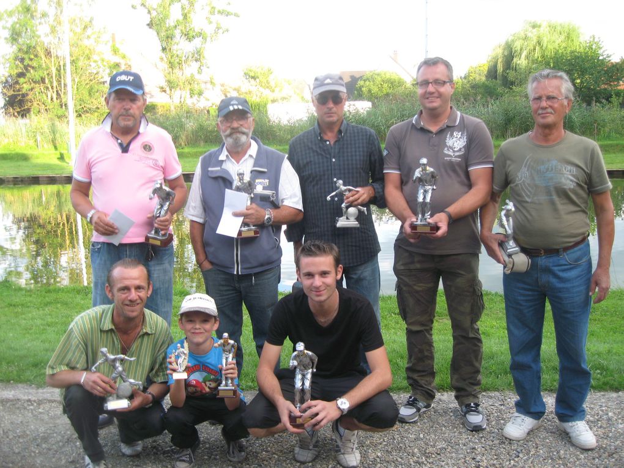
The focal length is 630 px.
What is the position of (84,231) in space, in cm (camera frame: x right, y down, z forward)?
(-503, -5, 1390)

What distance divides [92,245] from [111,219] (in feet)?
1.13

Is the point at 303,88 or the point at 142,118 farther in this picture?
the point at 303,88

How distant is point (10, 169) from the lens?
88.1ft

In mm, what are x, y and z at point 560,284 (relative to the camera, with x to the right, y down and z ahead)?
(1537, 315, 3904)

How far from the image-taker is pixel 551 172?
3854mm

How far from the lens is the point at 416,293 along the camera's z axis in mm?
4434

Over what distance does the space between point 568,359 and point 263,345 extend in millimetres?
2016

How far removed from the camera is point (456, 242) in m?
4.28

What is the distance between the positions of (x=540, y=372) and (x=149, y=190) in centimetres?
293

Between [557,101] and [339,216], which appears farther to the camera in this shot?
[339,216]

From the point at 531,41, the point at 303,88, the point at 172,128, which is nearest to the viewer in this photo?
the point at 172,128

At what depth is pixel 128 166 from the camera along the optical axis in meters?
4.38

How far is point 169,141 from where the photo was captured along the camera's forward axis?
15.1 feet

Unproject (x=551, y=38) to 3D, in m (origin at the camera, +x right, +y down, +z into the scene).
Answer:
(14.52, -11.87, 38.19)

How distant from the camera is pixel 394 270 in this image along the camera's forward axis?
4.55 metres

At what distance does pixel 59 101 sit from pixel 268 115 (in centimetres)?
1437

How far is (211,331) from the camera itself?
3.89m

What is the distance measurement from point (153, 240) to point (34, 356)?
2.32 m

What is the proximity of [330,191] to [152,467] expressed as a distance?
7.24ft

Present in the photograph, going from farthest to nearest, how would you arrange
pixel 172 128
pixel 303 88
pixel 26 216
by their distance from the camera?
pixel 303 88
pixel 172 128
pixel 26 216

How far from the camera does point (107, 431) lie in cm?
429

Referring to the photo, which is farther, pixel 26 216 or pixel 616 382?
pixel 26 216
